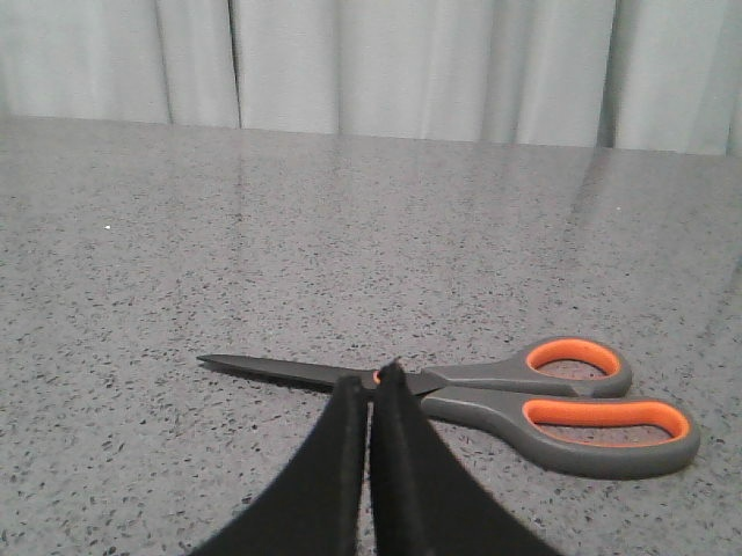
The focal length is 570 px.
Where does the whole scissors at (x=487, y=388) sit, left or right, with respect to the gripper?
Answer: right
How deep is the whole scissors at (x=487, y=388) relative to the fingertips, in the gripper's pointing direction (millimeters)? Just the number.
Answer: 106
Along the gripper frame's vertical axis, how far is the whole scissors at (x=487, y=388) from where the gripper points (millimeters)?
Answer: 64 down
